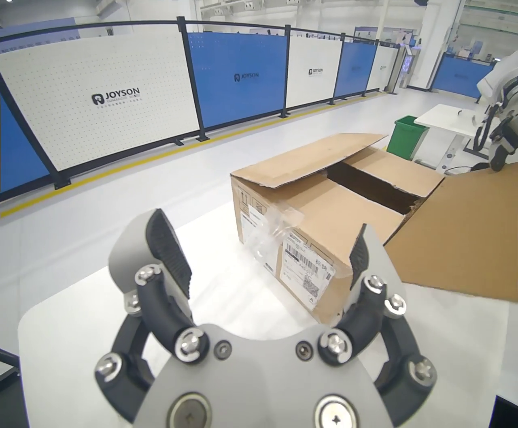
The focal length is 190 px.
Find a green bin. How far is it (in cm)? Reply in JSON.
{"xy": [407, 137], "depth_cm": 164.1}
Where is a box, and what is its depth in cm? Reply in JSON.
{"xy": [446, 232], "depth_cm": 21.2}
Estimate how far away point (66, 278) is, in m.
1.015
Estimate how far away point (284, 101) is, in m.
3.054
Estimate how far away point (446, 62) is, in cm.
495.2
